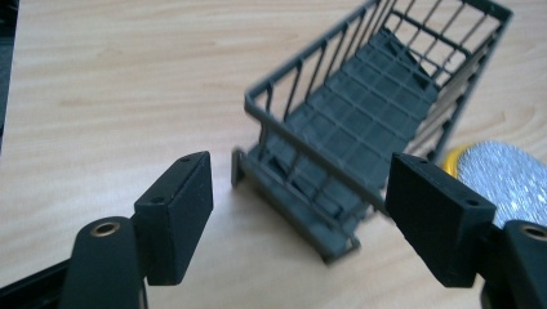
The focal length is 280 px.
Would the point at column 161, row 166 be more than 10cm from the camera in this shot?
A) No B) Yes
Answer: B) Yes
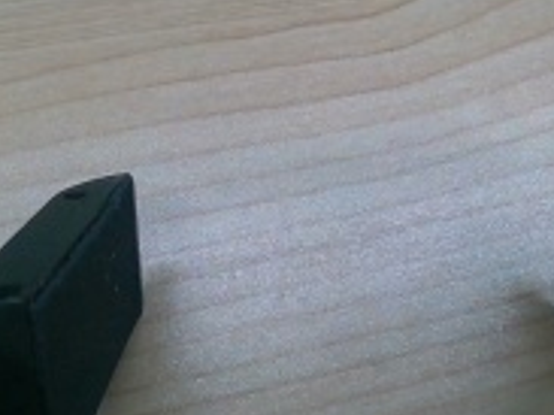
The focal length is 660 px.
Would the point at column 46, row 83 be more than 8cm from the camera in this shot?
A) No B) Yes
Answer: B) Yes
